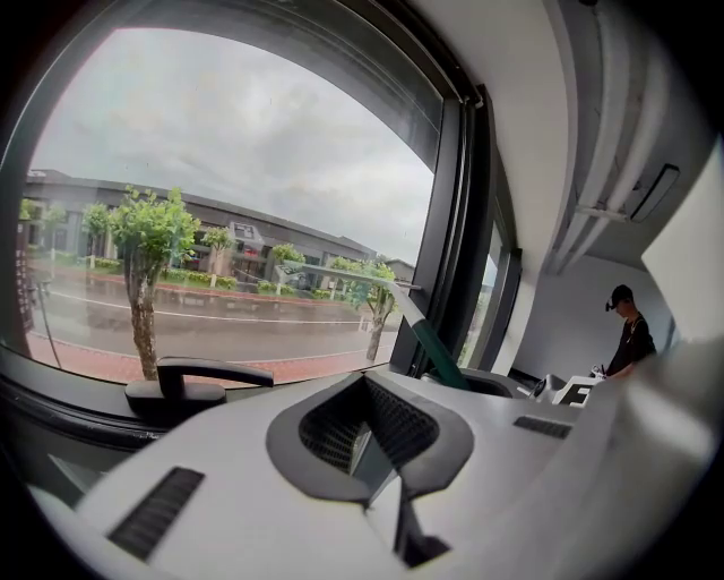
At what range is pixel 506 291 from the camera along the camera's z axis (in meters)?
1.546

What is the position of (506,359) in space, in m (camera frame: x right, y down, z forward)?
(2.216, 1.096, 2.066)

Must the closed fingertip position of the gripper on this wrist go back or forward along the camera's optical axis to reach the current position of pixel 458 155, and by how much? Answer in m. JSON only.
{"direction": "forward", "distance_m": 0.182}

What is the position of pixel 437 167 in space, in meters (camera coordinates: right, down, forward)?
(0.164, -0.267, 0.311)

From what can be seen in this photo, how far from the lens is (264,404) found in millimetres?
61

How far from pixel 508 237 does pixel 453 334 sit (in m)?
1.494

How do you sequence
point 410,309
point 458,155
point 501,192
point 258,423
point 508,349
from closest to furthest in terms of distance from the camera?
point 258,423 → point 410,309 → point 458,155 → point 501,192 → point 508,349

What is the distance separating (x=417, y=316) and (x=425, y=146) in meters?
0.395

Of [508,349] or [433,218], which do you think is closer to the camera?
[433,218]

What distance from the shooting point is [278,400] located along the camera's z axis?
6.7 cm

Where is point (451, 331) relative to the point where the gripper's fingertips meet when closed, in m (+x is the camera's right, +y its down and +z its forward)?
(0.173, 0.033, 0.208)

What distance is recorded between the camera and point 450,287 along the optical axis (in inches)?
11.80

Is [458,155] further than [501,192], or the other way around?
[501,192]

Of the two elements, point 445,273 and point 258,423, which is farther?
point 445,273

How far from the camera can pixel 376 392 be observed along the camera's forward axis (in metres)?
0.087

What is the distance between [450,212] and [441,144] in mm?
183

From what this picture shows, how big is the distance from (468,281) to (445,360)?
0.657ft

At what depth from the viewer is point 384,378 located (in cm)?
9.3

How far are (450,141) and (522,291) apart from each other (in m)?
2.795

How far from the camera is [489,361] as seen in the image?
169.1cm

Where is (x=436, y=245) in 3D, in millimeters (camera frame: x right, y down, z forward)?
(142, -84, 309)

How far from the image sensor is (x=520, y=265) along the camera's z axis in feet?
4.706

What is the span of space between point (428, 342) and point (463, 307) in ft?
0.588

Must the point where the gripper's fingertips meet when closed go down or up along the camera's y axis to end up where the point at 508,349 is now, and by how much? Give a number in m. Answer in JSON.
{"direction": "down", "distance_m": 0.878}

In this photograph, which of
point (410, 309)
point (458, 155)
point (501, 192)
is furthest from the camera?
point (501, 192)

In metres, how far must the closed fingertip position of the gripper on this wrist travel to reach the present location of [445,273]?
0.254

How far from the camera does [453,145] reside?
0.955 feet
